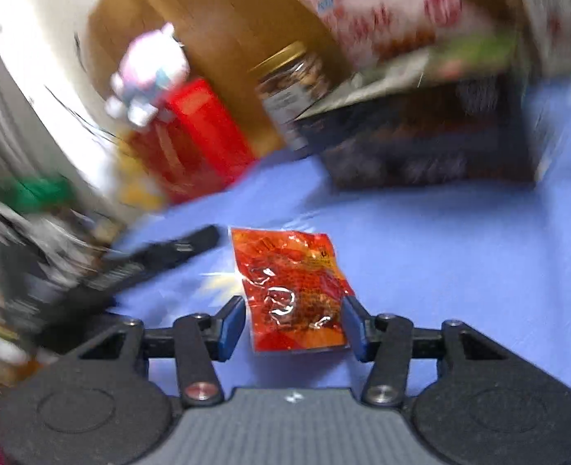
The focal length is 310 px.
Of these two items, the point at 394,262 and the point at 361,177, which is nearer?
the point at 394,262

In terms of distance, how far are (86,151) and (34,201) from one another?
0.238 m

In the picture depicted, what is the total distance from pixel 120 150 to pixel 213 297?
0.512 meters

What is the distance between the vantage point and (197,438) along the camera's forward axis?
43mm

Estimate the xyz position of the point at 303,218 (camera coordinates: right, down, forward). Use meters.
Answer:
(0.017, -0.013, 0.285)

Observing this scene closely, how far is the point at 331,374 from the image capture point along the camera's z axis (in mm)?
150

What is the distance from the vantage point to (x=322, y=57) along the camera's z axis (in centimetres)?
40.9

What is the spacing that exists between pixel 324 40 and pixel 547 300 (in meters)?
0.435

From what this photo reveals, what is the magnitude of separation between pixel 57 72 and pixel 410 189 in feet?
3.330

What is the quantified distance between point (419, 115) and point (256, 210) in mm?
229

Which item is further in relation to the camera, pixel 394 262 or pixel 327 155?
pixel 327 155

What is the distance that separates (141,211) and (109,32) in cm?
52.5

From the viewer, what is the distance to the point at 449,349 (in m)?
0.070

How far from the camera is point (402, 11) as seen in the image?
0.255 metres

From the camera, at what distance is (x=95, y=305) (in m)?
0.165

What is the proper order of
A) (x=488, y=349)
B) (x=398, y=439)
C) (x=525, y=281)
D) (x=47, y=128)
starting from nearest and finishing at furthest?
(x=398, y=439) → (x=488, y=349) → (x=525, y=281) → (x=47, y=128)

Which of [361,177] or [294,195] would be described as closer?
[361,177]

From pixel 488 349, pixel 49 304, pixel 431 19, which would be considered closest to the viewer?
pixel 488 349

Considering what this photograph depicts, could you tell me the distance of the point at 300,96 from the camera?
0.383m

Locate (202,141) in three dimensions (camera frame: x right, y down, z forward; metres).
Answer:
(-0.142, -0.154, 0.489)

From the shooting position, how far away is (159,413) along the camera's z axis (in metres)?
0.047

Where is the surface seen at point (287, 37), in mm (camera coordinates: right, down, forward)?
(2, -305, 411)

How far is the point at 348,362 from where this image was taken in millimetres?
150
